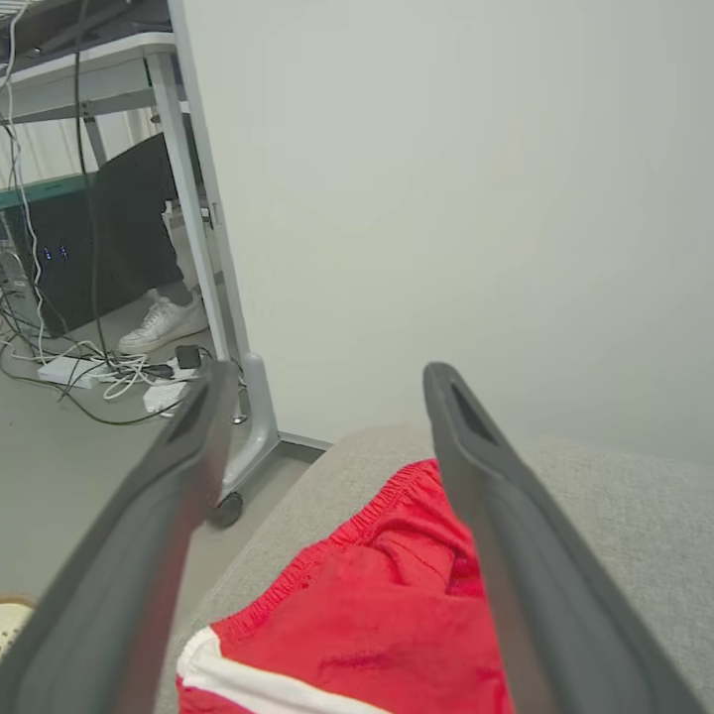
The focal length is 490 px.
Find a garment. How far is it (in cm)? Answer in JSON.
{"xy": [135, 186], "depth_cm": 149.9}
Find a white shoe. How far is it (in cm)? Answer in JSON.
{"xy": [175, 320], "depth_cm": 161.0}
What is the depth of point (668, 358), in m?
0.572
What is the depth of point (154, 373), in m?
1.326
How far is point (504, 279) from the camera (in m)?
0.620
